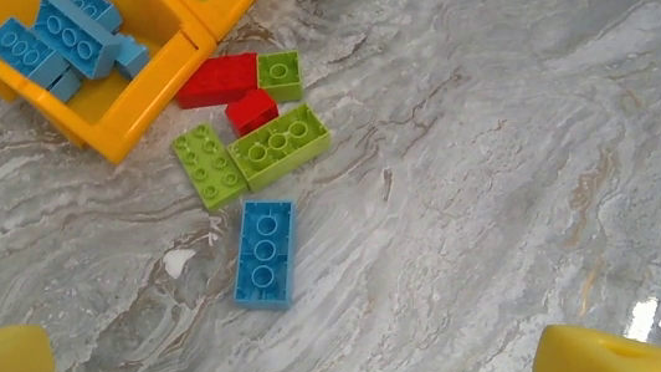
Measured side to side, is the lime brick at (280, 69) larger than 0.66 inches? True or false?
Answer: True
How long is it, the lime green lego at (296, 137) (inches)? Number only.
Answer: 2.5
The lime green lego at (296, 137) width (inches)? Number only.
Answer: 1.5
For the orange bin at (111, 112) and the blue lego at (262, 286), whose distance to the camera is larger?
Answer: orange bin
